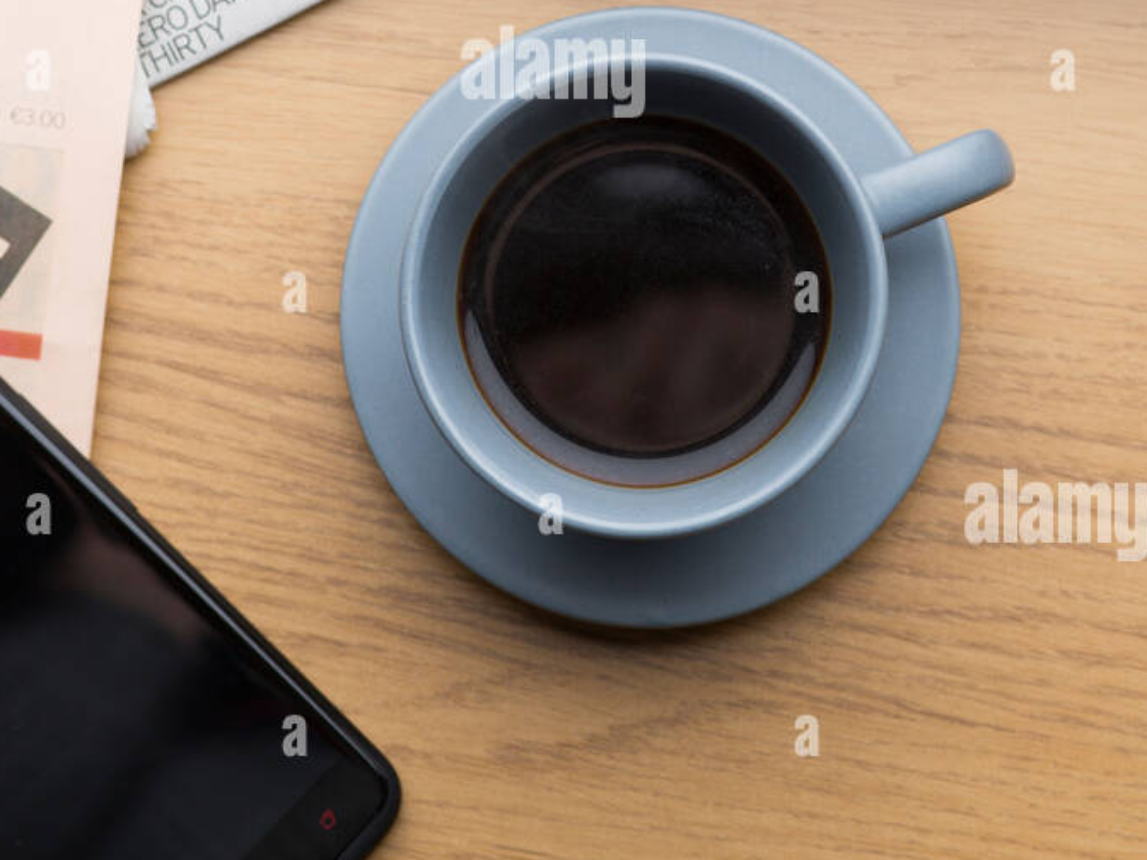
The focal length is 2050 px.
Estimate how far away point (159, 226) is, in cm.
45.4
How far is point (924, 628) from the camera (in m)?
0.449
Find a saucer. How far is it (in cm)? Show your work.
Position in the image: (726, 548)
Edge pixels: (366, 435), (958, 311)
Size in pixels = √((958 − 366)² + (435 − 311)²) = 605 px
True size ≈ 12.7 cm
Distance from the camera = focal length × true size ÷ size in pixels = 2050 × 12.7 ÷ 605 = 43.0 cm
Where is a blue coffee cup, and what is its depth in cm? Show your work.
Position in the image: (738, 116)
Edge pixels: (410, 364), (1004, 145)
Size in pixels = √((1004 − 410)² + (364 − 145)²) = 633 px
True size ≈ 11.8 cm
Distance from the camera = focal length × true size ÷ size in pixels = 2050 × 11.8 ÷ 633 = 38.2 cm
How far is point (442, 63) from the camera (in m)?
0.455
